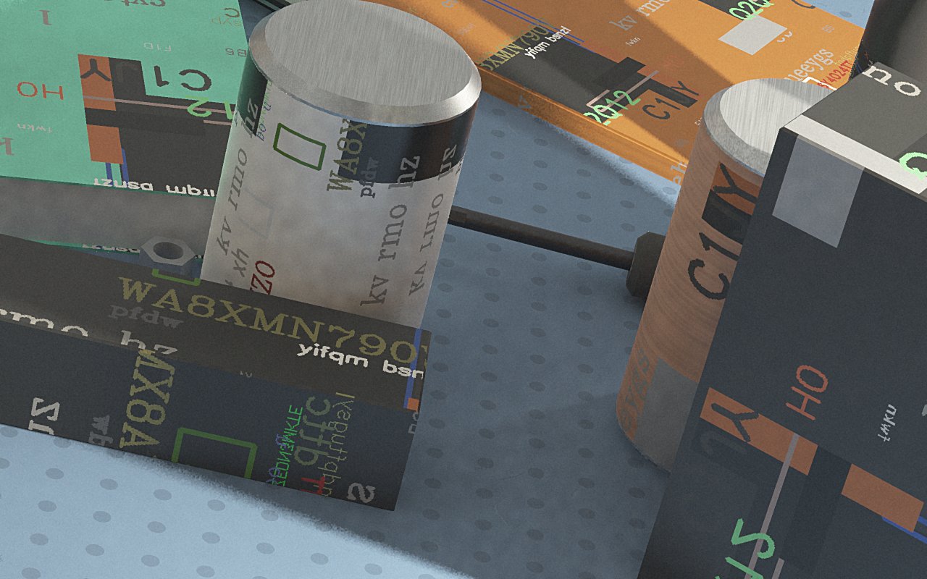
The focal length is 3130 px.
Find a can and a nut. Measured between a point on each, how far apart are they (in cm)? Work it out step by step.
Can: pixel (342, 159), depth ≈ 95.6 cm
Nut: pixel (167, 255), depth ≈ 105.3 cm
Gap across the image ≈ 6.9 cm
Depth gap = 105.3 - 95.6 = 9.7 cm
Straight-line distance = sqrt(gap across the image^2 + depth gap^2) = sqrt(6.9^2 + 9.7^2) = 11.9 cm
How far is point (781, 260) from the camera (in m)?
0.89
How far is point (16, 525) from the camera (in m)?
0.92
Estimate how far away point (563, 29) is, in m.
1.24
